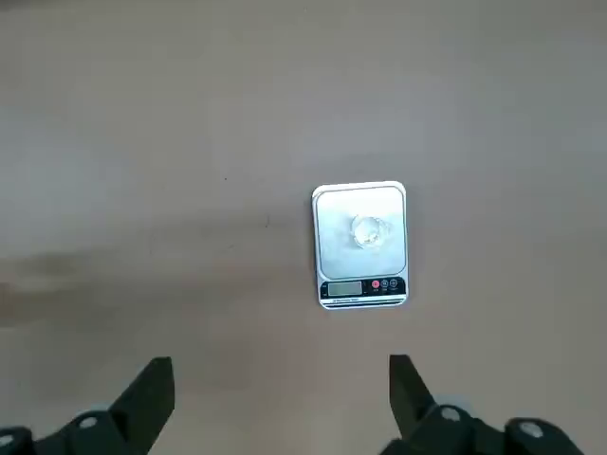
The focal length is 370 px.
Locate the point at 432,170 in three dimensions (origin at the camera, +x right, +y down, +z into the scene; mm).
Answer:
(206, -95, 588)

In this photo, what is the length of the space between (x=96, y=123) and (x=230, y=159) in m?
0.223

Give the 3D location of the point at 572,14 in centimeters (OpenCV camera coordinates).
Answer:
(40.8, -32.8, 55.8)

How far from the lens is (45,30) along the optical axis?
56.6cm

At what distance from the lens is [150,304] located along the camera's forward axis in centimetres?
62.2

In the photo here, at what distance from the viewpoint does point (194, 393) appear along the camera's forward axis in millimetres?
640

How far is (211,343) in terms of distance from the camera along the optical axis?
62.9 cm

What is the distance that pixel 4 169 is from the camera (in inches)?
23.36

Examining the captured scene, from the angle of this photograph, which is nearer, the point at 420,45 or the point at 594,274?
the point at 420,45

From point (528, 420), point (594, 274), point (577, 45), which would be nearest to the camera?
point (528, 420)

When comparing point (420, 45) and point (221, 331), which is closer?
point (420, 45)

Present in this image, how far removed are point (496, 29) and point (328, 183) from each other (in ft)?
1.145

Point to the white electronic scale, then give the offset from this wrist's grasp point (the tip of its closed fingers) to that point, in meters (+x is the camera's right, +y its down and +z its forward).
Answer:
(358, 283), offset (0.096, 0.033, 0.434)

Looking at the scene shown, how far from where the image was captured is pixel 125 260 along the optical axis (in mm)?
612

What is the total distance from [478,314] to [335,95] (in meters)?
0.433

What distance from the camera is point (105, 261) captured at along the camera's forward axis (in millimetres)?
613

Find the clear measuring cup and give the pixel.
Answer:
[369, 231]

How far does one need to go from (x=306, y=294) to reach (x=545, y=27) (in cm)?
56.1

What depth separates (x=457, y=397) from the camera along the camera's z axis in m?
0.635
